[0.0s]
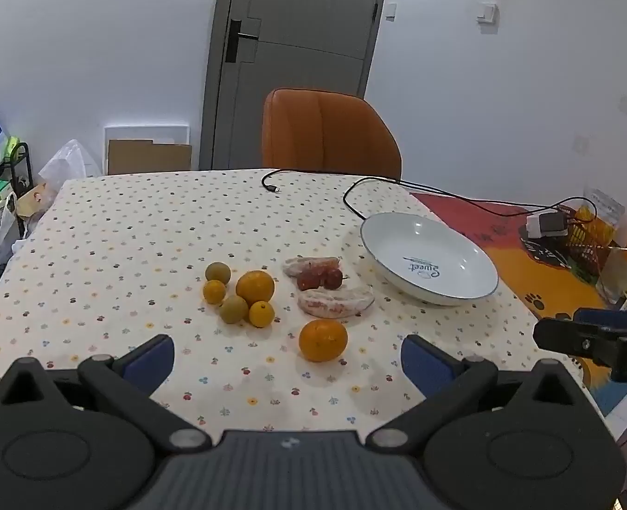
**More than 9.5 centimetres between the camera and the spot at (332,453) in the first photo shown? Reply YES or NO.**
NO

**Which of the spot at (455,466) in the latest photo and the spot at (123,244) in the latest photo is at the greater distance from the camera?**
spot at (123,244) in the latest photo

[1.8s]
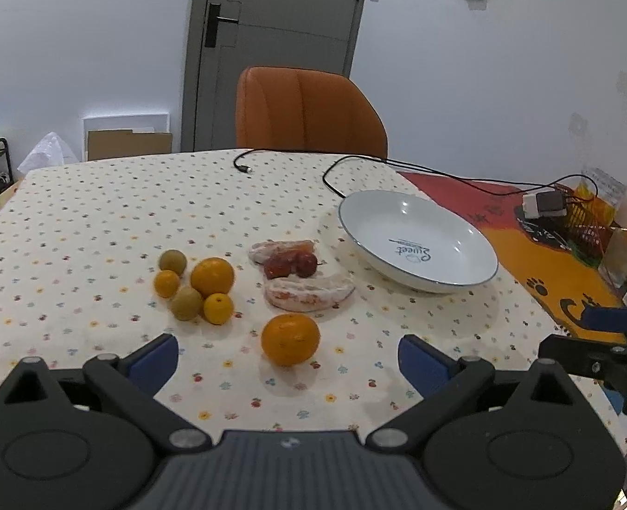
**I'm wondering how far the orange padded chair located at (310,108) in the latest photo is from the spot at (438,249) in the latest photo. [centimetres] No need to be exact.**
56

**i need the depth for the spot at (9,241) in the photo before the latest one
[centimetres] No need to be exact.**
121

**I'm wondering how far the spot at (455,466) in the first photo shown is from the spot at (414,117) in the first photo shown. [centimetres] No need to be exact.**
165

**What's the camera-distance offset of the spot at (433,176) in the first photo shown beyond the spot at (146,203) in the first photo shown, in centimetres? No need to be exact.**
92

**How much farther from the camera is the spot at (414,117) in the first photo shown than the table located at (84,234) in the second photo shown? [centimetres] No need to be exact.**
115

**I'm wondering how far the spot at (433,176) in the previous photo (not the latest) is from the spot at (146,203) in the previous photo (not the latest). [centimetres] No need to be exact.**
124

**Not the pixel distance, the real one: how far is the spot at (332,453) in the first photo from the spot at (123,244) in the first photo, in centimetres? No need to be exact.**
42

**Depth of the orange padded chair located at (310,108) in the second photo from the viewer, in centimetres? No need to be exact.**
83

